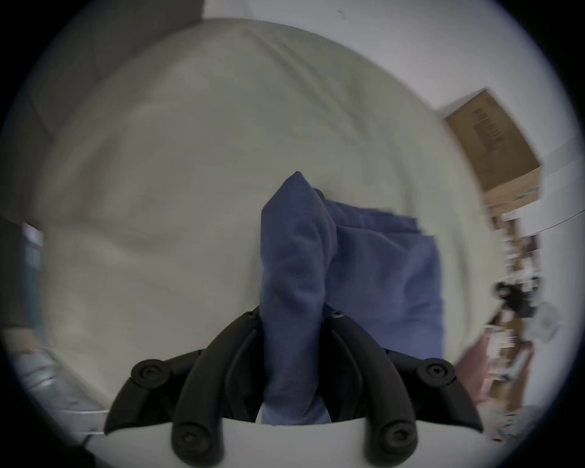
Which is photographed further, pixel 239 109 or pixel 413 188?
pixel 413 188

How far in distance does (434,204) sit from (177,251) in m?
0.382

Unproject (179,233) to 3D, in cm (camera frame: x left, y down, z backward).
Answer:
(9.4, -0.1, -12.4)

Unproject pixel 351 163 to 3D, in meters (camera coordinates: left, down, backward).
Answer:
(-0.074, -0.089, -0.198)

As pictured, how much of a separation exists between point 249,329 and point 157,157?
178 mm

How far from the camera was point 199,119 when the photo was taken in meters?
0.151

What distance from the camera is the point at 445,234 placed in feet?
0.789

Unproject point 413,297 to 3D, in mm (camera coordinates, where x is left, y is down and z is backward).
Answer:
(-157, 81, -182)

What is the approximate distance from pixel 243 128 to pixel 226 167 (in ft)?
0.187

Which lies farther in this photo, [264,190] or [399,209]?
[399,209]

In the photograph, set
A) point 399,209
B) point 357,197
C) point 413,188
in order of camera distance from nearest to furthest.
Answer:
point 357,197
point 399,209
point 413,188

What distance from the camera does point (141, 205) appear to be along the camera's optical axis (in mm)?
116

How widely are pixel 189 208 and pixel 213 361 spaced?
4.76 inches

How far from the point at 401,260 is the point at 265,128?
0.217 meters

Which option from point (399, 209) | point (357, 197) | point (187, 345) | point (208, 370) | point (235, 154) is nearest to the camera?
point (208, 370)

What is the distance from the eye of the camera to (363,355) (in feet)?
0.187

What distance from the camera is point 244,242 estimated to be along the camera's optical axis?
139mm

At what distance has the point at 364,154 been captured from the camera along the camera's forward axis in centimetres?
21.3

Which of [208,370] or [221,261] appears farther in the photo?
[221,261]

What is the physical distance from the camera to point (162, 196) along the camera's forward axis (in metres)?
0.125

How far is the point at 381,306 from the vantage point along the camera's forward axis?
160 mm

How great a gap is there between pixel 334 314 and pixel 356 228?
3.81 inches

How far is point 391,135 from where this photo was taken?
0.261m
